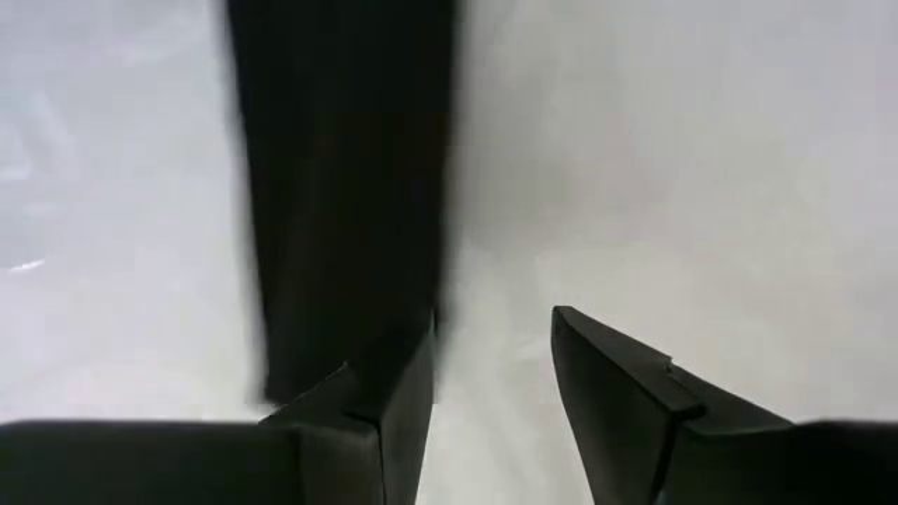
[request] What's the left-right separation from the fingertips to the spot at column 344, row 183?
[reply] Roughly 2.2 inches to the left.
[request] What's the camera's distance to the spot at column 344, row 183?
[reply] 7.7 inches, roughly.
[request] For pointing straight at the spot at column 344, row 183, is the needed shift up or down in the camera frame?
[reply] Go up.
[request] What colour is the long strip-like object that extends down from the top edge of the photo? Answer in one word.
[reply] Black
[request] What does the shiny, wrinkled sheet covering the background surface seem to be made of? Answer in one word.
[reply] Plastic
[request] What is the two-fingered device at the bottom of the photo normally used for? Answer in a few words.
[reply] Gripping and picking up objects
